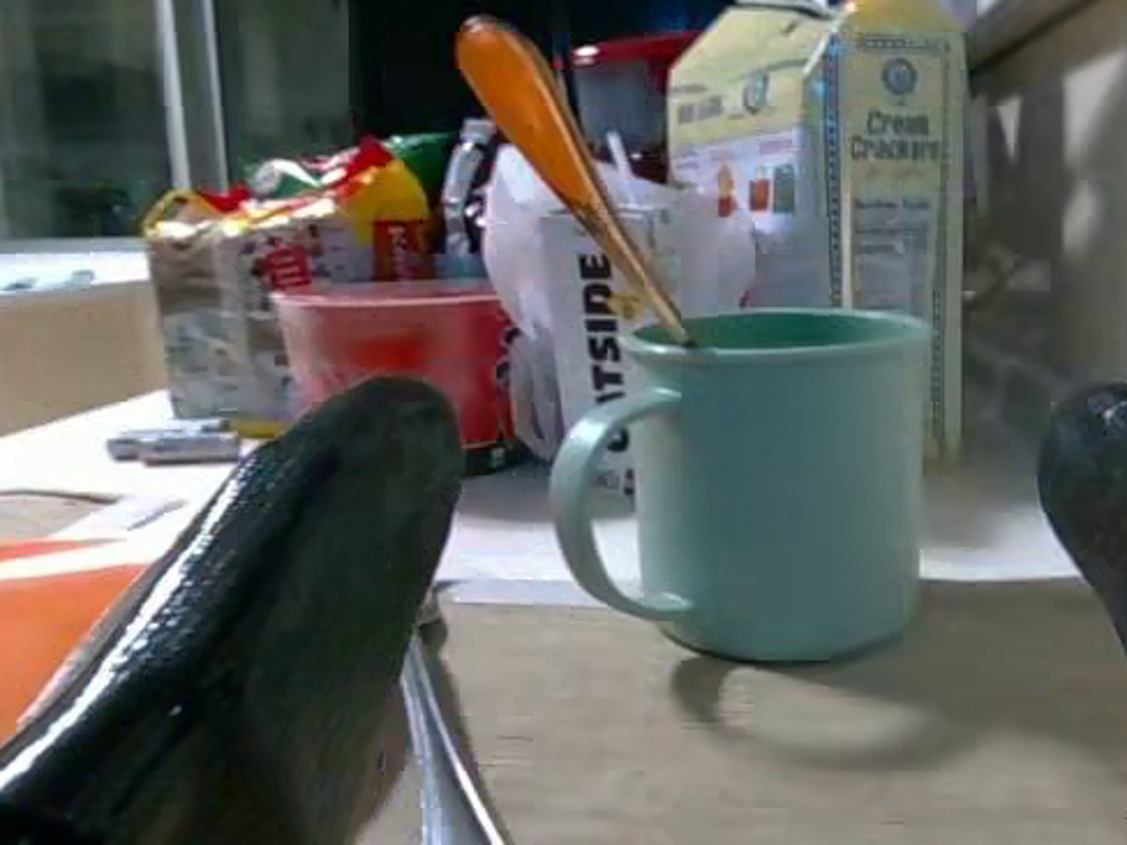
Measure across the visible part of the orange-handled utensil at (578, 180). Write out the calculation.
Physical size ≈ 8.6 cm
Edges: (471, 19), (687, 342)
Apparent size = √((687 − 471)² + (342 − 19)²) = 389 px
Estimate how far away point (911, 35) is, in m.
0.369
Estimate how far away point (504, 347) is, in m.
0.403
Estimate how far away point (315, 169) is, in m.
0.600
